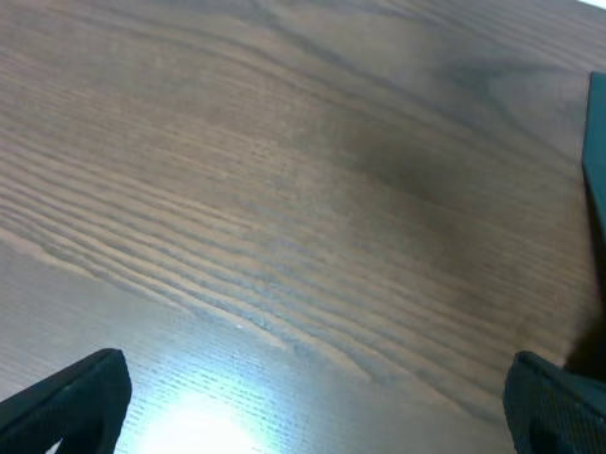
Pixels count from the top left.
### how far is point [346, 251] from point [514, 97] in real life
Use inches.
I get 7.4 inches.

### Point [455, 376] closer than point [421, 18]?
yep

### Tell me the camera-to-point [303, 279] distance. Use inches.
Around 12.1 inches.

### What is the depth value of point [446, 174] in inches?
Its depth is about 12.6 inches.

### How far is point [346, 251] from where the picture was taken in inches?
12.2 inches, roughly.

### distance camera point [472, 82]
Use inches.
Looks like 13.0 inches.

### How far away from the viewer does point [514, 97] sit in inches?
Point [514, 97] sits about 12.9 inches away.

